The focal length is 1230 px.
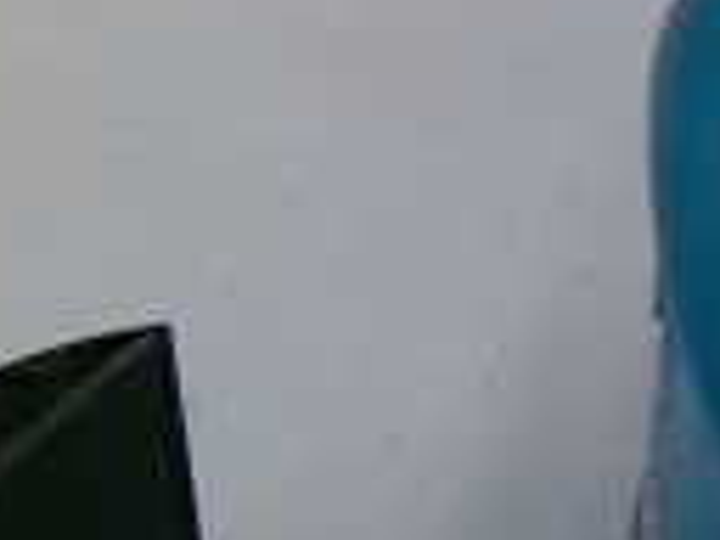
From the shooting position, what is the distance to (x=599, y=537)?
10.75 inches

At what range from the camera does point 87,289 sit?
1.136 feet

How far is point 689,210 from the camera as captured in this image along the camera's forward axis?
0.124 m

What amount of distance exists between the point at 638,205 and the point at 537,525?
0.343 feet

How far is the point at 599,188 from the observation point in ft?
1.126

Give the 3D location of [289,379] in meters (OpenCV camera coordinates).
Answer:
(-0.016, 0.027, 0.317)

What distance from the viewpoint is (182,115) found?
1.269ft

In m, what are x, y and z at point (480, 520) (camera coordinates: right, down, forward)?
(0.028, 0.058, 0.281)

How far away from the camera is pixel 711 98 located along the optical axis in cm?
12.4

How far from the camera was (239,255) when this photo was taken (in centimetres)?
34.7

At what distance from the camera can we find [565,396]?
300 mm

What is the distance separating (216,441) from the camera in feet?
1.009

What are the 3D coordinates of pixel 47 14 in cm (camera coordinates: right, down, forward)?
(-9.4, -8.0, 42.7)

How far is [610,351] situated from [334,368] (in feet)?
0.227

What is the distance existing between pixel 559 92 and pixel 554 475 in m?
0.135
